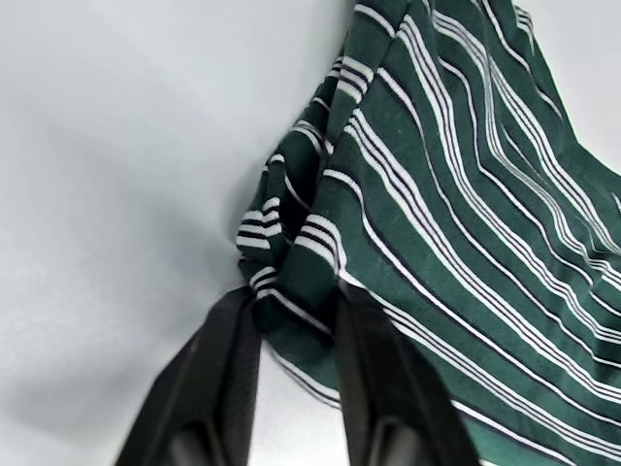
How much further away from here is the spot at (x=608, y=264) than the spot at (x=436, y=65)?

Approximately 8.9 centimetres.

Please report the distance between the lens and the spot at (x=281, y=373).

Approximately 10.7 centimetres.

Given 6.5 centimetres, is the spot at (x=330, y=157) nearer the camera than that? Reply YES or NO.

NO.

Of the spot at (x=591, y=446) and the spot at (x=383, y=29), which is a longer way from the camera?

The spot at (x=591, y=446).

